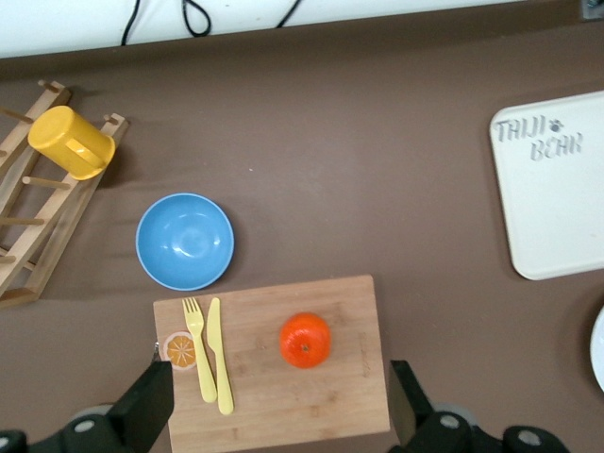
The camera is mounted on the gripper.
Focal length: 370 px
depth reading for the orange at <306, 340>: 486 mm
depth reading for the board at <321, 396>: 545 mm
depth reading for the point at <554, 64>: 564 mm
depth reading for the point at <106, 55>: 555 mm
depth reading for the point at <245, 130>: 558 mm
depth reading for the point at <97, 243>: 555 mm
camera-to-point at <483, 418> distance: 560 mm
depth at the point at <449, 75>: 562 mm
